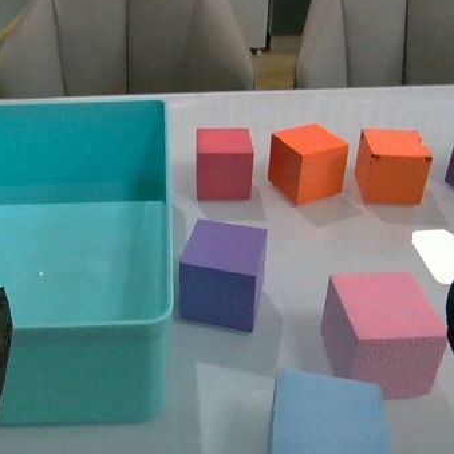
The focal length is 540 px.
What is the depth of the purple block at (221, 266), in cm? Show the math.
Physical size: about 8.1 cm
Edges: (212, 325), (229, 224)
Apparent size = sqrt((229 - 212)^2 + (325 - 224)^2) = 102 px
Distance = focal length * physical size / apparent size = 540 * 8.1 / 102 = 42.9 cm
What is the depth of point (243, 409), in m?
0.362
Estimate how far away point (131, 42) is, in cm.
103.5
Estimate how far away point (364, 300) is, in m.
0.359
